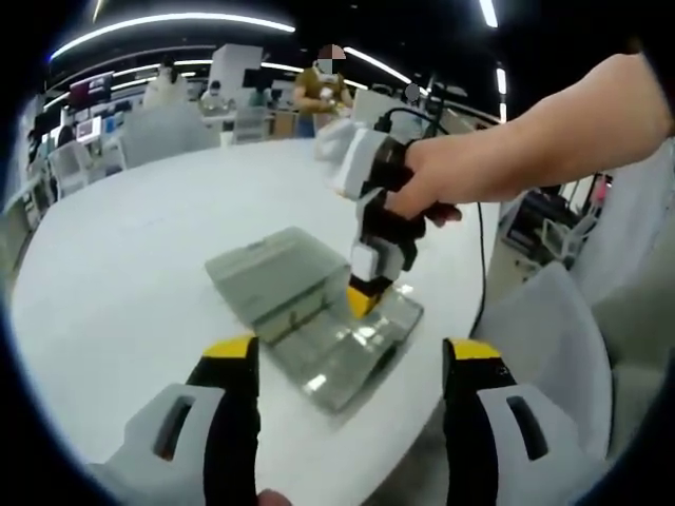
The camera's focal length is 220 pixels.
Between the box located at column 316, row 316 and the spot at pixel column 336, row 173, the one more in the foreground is the spot at pixel column 336, row 173.
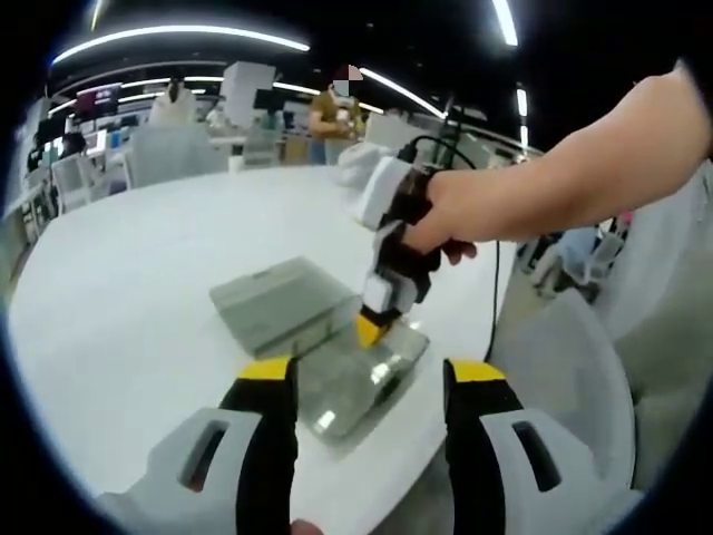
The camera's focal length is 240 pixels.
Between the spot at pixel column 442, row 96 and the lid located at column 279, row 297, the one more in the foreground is the lid located at column 279, row 297.
